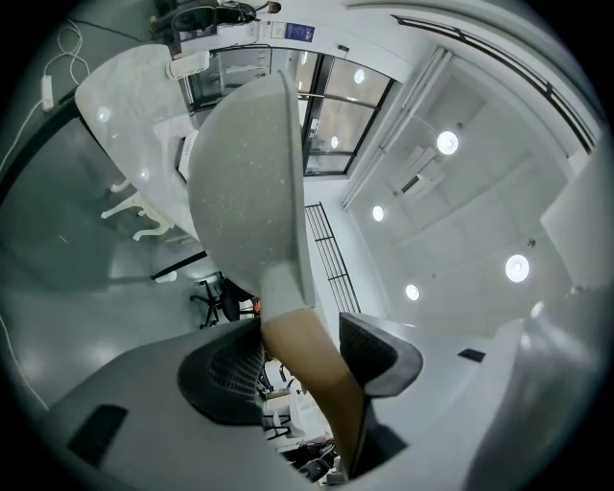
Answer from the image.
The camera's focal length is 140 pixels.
In this image, the depth of the spot at (213, 296) is roughly one hundred seventy-six centimetres.
The straight-line distance between the spot at (412, 146) and the spot at (386, 250) is three hundred twenty centimetres.
The photo places the spot at (350, 167) at a depth of three hundred ninety-eight centimetres.
Between the spot at (412, 146) and the spot at (321, 208), the more distant from the lens is the spot at (321, 208).
Looking through the camera, the spot at (366, 265) is about four hundred sixty centimetres away.
The 3D distance between the spot at (389, 238) and the spot at (213, 296) comes to four hundred eighty-four centimetres.
The distance from the camera to the spot at (389, 238) comes out to four hundred twenty-seven centimetres.
The direct distance between the spot at (366, 265) and the spot at (321, 208) works out to two hundred forty-six centimetres.
